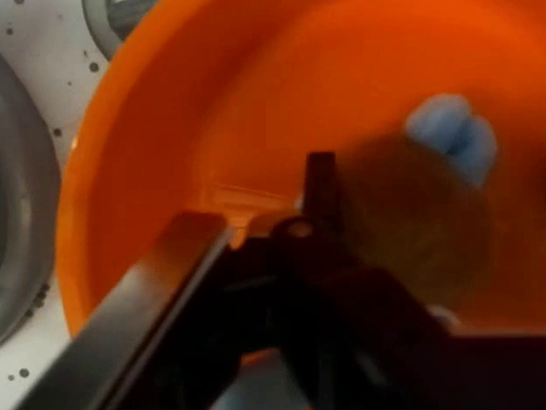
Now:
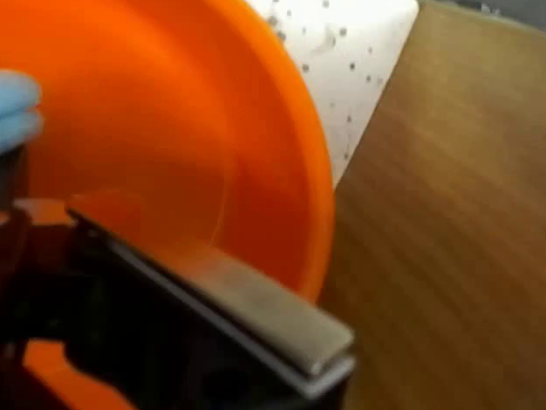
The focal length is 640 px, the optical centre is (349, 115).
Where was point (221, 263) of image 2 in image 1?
moved
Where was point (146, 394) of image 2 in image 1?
on the gripper
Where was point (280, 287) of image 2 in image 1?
on the gripper
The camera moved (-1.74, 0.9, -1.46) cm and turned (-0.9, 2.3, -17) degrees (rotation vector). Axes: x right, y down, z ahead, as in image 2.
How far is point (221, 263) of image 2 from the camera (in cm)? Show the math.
In image 1: it moved, so can't triangulate
Depth by eye ≈ 10.7 cm
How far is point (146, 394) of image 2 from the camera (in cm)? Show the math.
In image 1: it moves with the camera, so can't triangulate
Depth by eye ≈ 8.2 cm
